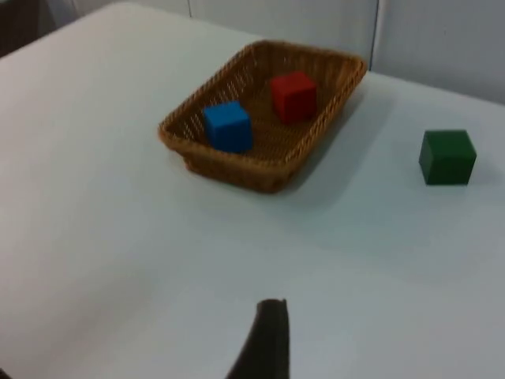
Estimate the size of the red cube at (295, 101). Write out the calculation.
Physical size ≈ 6.7 cm
Opposite edges: (291, 74), (299, 121)
Size in the image = √((299 - 291)² + (121 - 74)²) = 48 px
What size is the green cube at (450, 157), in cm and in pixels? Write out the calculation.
Physical size ≈ 6.5 cm
Opposite edges: (420, 157), (476, 157)
Size in the image = 476 - 420 = 56 px
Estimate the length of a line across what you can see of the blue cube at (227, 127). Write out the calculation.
Physical size ≈ 6.0 cm
Opposite edges: (206, 131), (250, 124)
Size in the image = √((250 - 206)² + (131 - 124)²) = 45 px
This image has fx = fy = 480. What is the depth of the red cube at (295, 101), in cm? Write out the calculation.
Depth = focal length · physical size / size in the image = 480 · 6.7 / 48 = 67.0 cm
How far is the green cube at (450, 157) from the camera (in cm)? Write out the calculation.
Depth = focal length · physical size / size in the image = 480 · 6.5 / 56 = 55.7 cm
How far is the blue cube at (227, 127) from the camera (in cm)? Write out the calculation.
Depth = focal length · physical size / size in the image = 480 · 6.0 / 45 = 64.0 cm
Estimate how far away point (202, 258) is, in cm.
52.6
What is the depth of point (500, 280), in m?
0.481
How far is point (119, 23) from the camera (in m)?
0.987
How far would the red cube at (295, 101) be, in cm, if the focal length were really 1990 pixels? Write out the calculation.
Depth = focal length · physical size / size in the image = 1990 · 6.7 / 48 = 277.8 cm
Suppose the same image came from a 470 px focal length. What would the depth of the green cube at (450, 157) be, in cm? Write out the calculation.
Depth = focal length · physical size / size in the image = 470 · 6.5 / 56 = 54.6 cm
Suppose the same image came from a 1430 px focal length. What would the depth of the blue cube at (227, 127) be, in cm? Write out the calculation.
Depth = focal length · physical size / size in the image = 1430 · 6.0 / 45 = 190.7 cm
